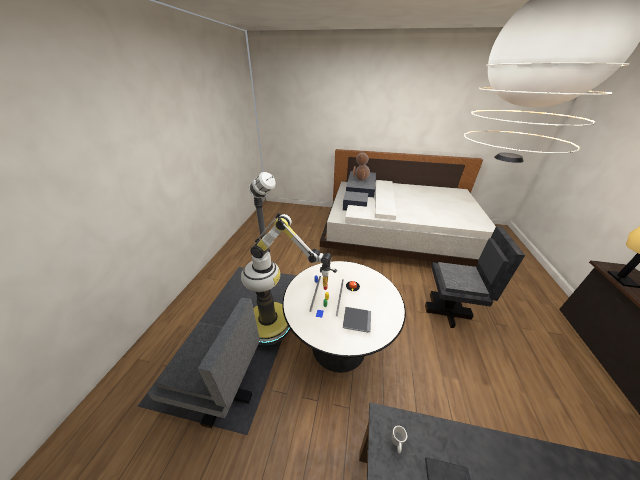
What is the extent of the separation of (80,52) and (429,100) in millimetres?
4151

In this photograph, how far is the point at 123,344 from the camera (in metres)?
2.436

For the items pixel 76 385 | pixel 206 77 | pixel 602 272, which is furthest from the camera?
pixel 206 77

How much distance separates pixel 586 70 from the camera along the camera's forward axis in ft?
4.372

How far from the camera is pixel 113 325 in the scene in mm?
2308

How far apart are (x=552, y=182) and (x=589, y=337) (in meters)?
2.413

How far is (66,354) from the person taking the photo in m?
1.948

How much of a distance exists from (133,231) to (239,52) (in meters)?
3.219

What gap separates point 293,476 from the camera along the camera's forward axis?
1.730 m

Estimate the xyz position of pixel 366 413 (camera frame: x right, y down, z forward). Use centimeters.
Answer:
(39.1, 145.9, 205.7)

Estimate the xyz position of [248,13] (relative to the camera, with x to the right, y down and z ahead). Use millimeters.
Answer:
(-796, -2522, 2723)

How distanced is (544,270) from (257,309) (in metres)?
4.104

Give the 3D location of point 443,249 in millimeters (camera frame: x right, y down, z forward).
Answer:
(1687, 130, 3342)

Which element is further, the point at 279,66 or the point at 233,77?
the point at 279,66

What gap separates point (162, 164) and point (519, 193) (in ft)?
18.171

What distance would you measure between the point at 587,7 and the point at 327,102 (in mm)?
3395

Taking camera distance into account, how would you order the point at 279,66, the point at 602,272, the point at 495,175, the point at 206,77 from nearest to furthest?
1. the point at 602,272
2. the point at 206,77
3. the point at 279,66
4. the point at 495,175

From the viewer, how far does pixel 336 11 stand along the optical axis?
257.9 cm

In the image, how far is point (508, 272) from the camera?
2.206 metres

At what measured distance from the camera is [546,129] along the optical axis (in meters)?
3.786

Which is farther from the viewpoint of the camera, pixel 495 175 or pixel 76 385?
pixel 495 175

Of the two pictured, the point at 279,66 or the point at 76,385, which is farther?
the point at 279,66

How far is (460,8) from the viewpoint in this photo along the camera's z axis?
2394 mm
